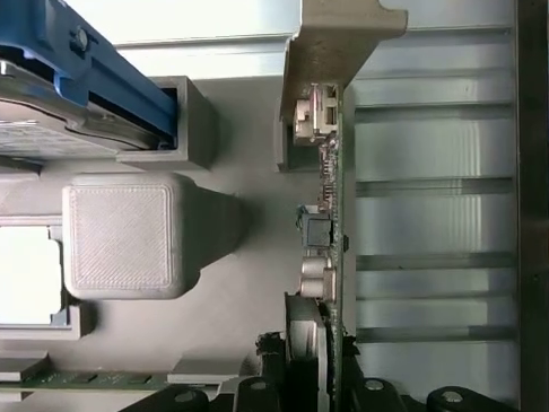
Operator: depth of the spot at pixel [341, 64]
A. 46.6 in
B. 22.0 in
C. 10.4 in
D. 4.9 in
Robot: D. 4.9 in
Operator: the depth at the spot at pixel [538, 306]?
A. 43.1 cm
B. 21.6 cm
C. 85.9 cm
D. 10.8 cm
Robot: B. 21.6 cm
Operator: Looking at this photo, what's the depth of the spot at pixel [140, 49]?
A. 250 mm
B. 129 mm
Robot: A. 250 mm
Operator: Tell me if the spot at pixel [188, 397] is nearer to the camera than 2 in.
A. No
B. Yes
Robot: A. No
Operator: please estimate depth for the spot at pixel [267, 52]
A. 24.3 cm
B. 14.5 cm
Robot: A. 24.3 cm
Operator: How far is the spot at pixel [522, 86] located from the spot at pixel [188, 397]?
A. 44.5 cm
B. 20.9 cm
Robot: B. 20.9 cm
